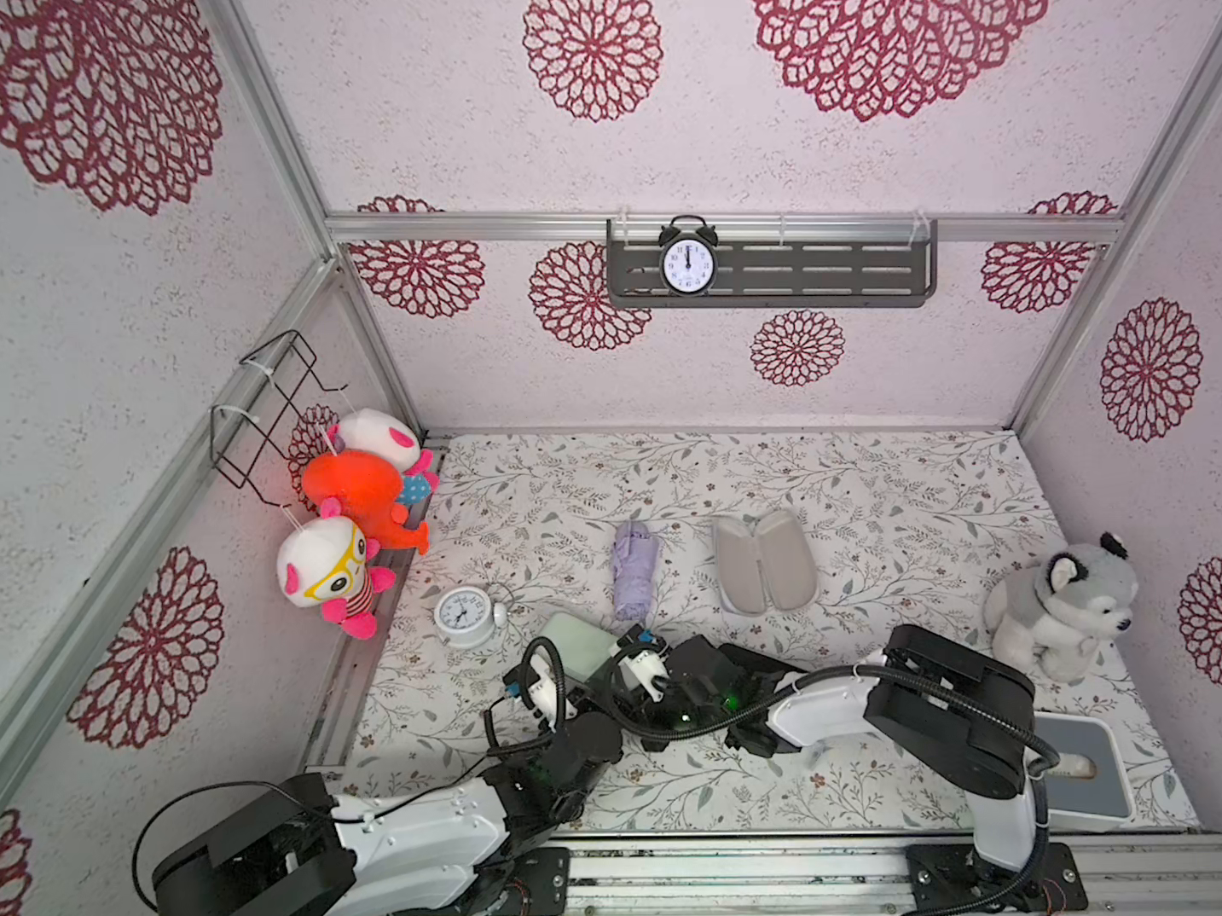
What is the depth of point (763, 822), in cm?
80.4
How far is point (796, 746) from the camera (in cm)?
67.7
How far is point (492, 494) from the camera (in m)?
1.150
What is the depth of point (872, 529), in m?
1.098
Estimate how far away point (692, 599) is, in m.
1.009
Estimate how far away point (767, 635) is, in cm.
96.8
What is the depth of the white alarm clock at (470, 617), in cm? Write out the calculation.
Physical span ~ 10.9 cm
Endpoints: (432, 617), (508, 617)
Apparent span = 508 - 432 = 76 px
Focal length ~ 630 px
Distance = focal length * physical span / apparent span = 630 * 10.9 / 76 = 90.4 cm
